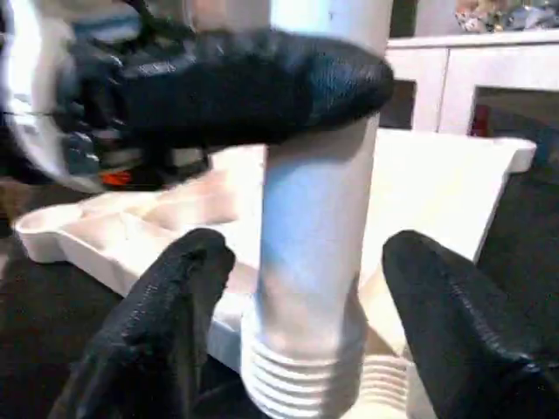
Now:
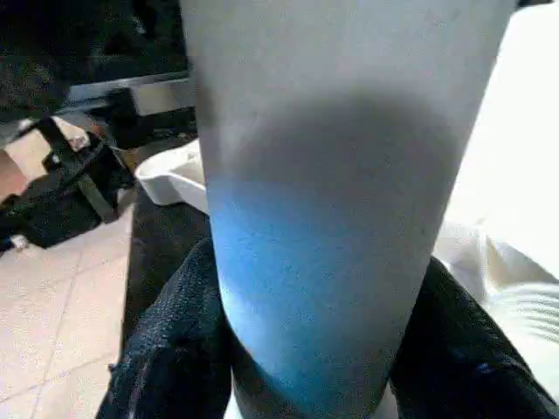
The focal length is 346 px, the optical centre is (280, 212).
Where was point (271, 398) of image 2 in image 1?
out of view
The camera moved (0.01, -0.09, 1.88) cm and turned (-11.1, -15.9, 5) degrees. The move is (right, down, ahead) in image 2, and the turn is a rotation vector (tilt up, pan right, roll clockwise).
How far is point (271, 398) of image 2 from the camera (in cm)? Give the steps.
Match in image 1: out of view, so can't triangulate
Depth by eye ~ 7.5 cm
